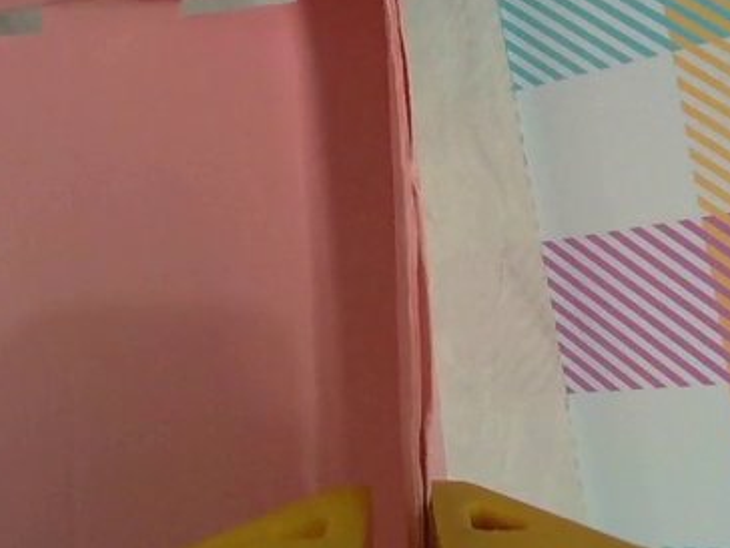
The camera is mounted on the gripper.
### Which is closer: the spot at (249, 368), the spot at (486, 346)?
spot at (249, 368)

### Which is closer: the spot at (167, 215), the spot at (520, 512)?
spot at (520, 512)

### How far are the spot at (17, 121) and the spot at (486, 346) from each other in centimeters?
24.5

### How much is the distance from the spot at (45, 163) to the spot at (167, 215) in centimeters?
2.4

